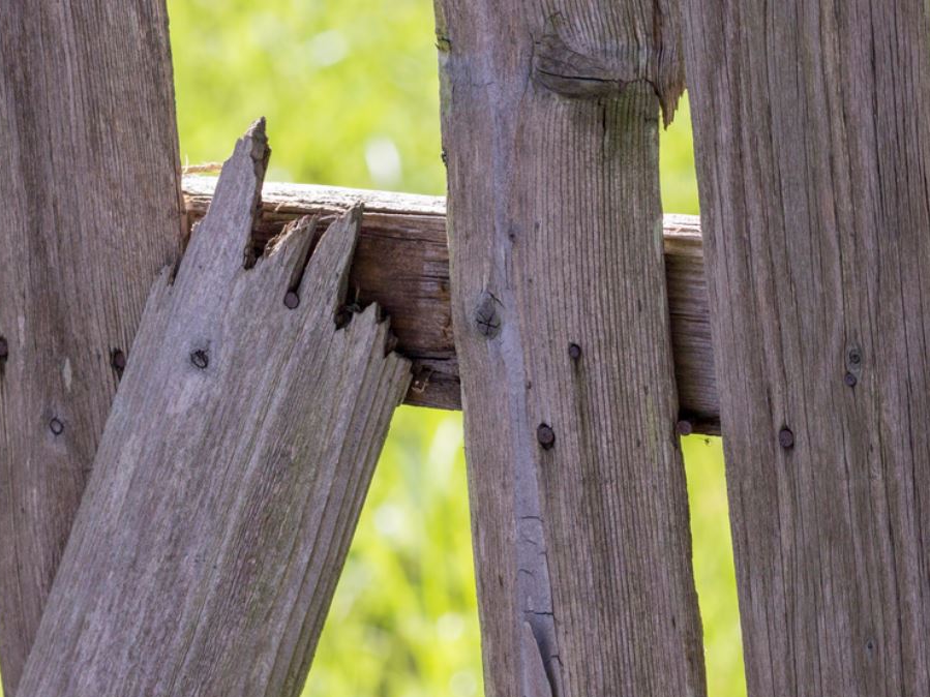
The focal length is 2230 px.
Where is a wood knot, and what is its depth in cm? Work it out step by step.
Position in the image: (580, 68)
Opposite edges: (532, 57), (648, 87)
Apparent span = sqrt((648 - 532)**2 + (87 - 57)**2) = 120 px
Real span ~ 5.9 cm
Depth = focal length * real span / apparent span = 2230 * 5.9 / 120 = 109.6 cm
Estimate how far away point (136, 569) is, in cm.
125.3
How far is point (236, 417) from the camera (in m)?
1.224
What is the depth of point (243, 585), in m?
1.228
